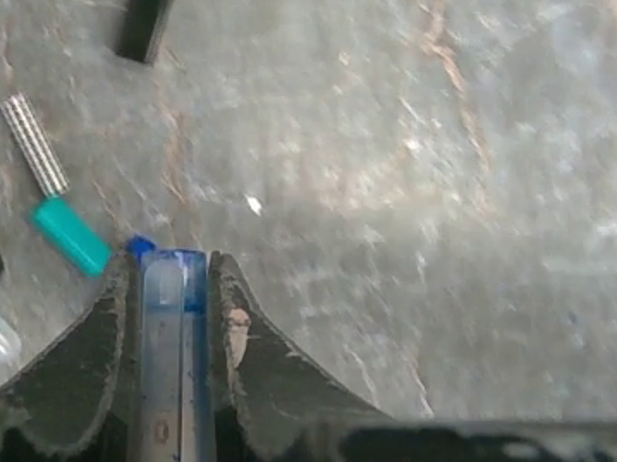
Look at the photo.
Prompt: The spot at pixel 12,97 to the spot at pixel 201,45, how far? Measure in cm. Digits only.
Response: 6.5

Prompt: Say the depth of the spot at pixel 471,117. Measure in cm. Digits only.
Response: 26.7

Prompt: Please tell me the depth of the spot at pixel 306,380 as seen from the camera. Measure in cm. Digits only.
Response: 8.8

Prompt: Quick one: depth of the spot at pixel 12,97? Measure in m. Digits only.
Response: 0.232

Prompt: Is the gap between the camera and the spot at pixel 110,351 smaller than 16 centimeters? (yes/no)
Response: Yes

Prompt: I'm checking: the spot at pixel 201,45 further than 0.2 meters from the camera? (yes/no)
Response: Yes

